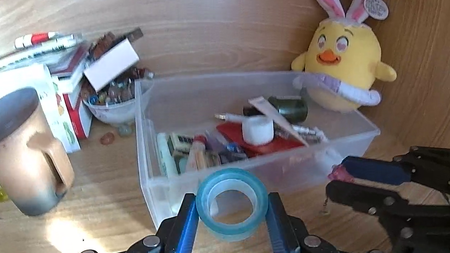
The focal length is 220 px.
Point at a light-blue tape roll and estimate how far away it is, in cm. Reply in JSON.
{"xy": [233, 231], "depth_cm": 10.3}
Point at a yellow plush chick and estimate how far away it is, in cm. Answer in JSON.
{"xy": [344, 69], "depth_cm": 31.4}
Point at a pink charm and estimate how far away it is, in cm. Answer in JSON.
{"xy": [341, 172], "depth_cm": 16.3}
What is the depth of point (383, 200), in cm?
11.2
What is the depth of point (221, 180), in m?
0.120
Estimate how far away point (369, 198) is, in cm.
12.0
